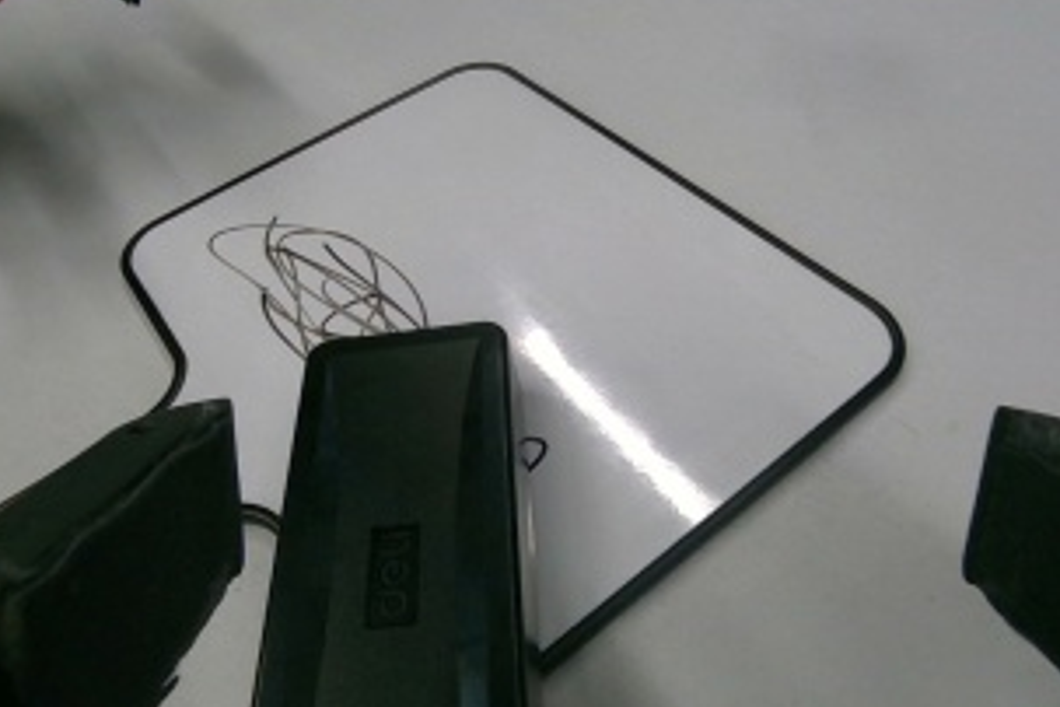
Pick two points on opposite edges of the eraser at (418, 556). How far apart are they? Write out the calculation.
True size ≈ 5.0 cm
Edges: (278, 556), (530, 556)
Size in pixels = 530 - 278 = 252 px
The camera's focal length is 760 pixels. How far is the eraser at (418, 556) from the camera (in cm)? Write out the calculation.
Distance = focal length × true size / size in pixels = 760 × 5.0 / 252 = 15.1 cm
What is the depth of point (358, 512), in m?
0.154
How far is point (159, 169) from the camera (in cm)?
29.2
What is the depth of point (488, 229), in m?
0.245
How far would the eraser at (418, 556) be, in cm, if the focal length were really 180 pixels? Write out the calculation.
Distance = focal length × true size / size in pixels = 180 × 5.0 / 252 = 3.6 cm
